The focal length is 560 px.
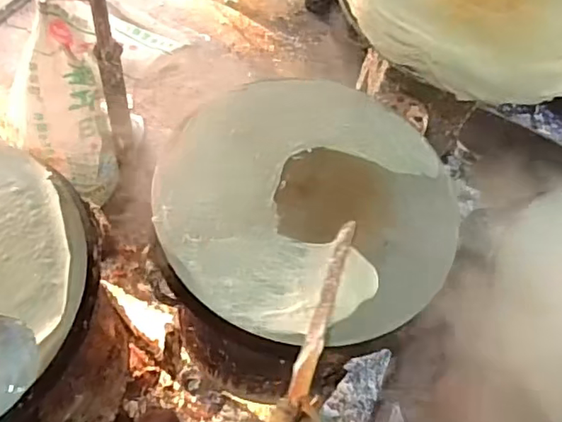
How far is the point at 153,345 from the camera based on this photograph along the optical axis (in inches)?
57.55

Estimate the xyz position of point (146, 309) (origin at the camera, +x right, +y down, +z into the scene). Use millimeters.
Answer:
(-365, 267, 1490)

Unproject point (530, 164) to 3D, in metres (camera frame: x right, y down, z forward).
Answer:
(0.725, -0.136, 1.666)

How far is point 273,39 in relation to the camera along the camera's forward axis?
6.990 ft

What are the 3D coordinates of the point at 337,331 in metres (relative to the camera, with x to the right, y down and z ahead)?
(0.065, 0.140, 0.654)

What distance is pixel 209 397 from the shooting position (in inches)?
54.69

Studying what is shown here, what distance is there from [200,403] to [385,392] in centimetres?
47.8

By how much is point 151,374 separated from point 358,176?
0.923 metres

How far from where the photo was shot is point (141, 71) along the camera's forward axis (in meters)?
1.295

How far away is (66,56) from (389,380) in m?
0.961

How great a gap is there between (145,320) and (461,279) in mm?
818

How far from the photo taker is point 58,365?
0.608 meters

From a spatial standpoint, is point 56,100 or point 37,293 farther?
point 56,100

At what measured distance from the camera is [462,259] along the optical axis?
1090 mm

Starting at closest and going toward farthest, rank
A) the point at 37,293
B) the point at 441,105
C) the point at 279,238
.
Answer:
the point at 37,293 < the point at 279,238 < the point at 441,105

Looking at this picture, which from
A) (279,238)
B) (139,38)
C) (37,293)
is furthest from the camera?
(139,38)

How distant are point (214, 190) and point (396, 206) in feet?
0.774

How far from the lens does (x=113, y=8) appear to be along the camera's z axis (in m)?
1.094

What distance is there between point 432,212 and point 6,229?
0.538 m

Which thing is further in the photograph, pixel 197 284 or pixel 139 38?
pixel 139 38

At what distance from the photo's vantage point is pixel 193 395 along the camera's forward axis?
1.386 metres

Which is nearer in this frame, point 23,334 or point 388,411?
point 23,334

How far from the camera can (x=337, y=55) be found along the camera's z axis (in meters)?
2.101
